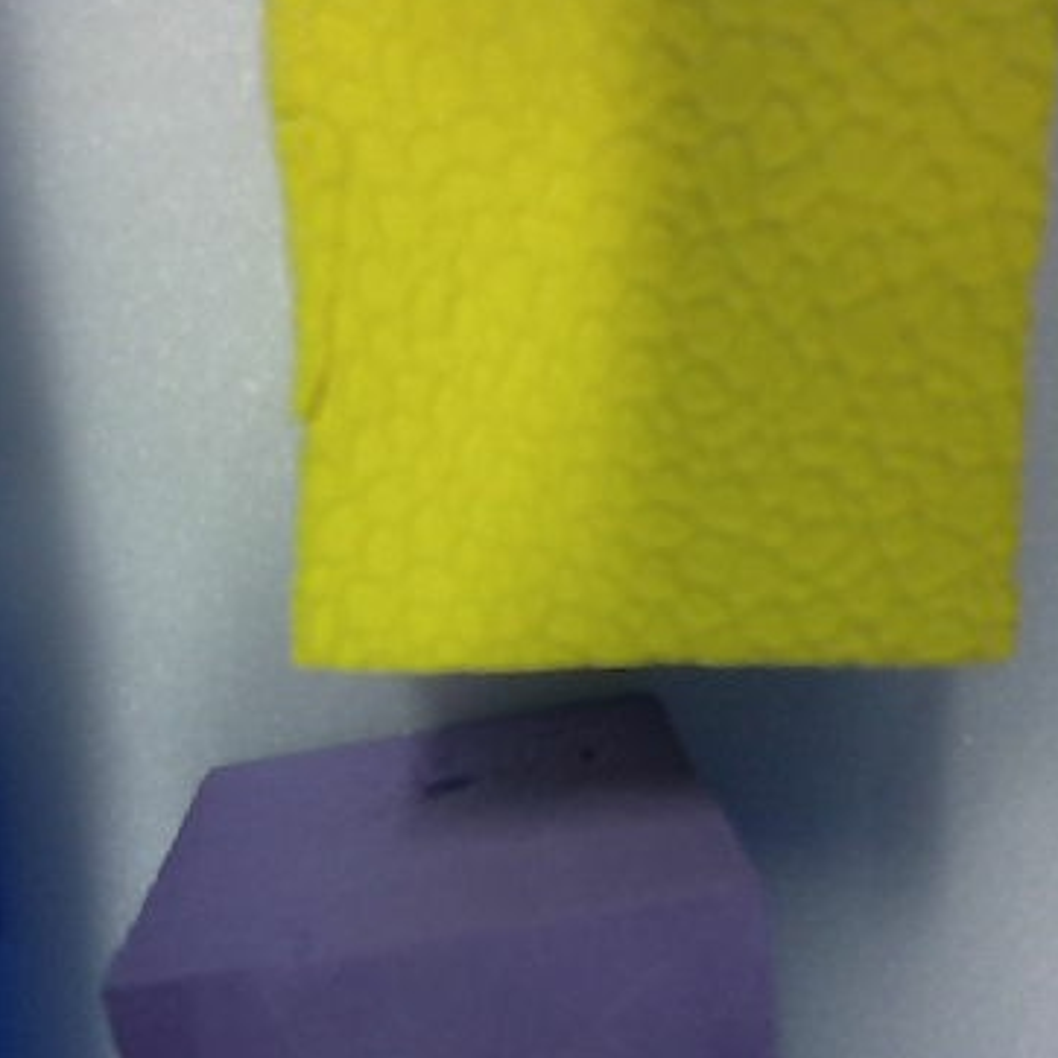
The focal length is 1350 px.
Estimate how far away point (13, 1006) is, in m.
0.195
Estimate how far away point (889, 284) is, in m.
0.106
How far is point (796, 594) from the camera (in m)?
0.112
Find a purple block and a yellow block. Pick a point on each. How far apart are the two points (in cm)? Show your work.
Purple block: at (445, 983), depth ≈ 12.6 cm
Yellow block: at (664, 241), depth ≈ 10.6 cm
Offset across the image ≈ 6.5 cm
Depth offset = 12.6 - 10.6 = 2.0 cm
Straight-line distance = √(offset across the image² + depth offset²) = √(6.5² + 2.0²) = 6.8 cm
